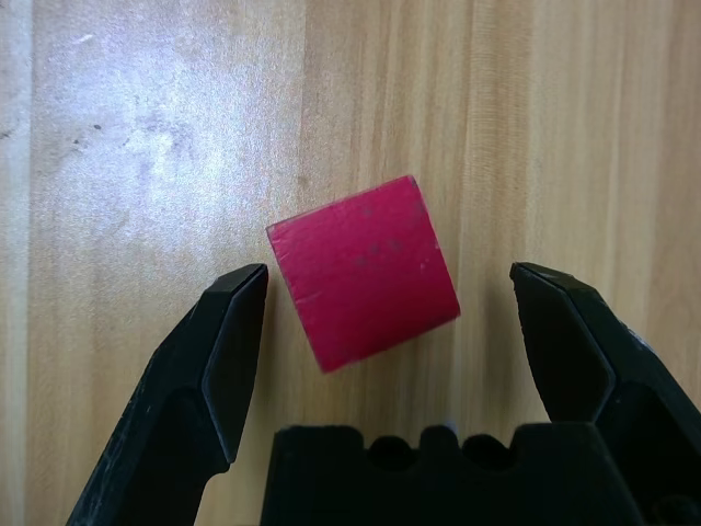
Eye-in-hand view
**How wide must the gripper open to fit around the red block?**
1.5 inches

